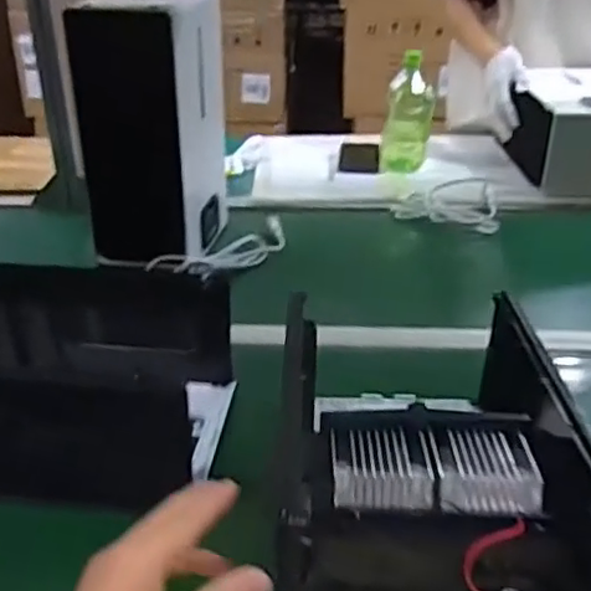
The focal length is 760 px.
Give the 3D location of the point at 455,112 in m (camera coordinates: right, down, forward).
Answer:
(0.329, -0.376, 1.627)

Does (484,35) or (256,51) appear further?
(256,51)

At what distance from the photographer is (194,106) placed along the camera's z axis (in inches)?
39.05

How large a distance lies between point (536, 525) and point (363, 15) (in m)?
2.27

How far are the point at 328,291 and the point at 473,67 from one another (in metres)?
0.58

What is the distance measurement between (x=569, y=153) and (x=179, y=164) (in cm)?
63.0

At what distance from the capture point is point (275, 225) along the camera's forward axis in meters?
1.16

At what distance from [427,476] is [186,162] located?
601 millimetres

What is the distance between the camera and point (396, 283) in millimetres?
1407

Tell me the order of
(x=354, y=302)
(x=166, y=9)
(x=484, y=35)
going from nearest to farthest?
(x=166, y=9) → (x=354, y=302) → (x=484, y=35)

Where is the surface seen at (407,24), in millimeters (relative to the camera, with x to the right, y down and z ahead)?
(351, -850, 2491)

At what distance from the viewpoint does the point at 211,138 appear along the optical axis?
108.2 centimetres

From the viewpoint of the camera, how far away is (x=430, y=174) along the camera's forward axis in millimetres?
1388

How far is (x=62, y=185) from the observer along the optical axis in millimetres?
1235

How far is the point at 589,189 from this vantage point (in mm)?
1266

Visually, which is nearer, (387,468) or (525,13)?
(387,468)

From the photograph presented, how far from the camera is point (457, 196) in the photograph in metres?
1.22

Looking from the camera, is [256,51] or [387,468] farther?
[256,51]

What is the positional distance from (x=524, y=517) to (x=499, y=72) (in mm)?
1037

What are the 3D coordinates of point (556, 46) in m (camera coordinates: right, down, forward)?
(0.477, -0.453, 1.459)

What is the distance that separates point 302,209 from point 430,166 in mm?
331

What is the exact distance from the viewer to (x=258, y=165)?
1.42 metres

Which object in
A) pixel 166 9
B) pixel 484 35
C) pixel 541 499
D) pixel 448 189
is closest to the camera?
pixel 541 499
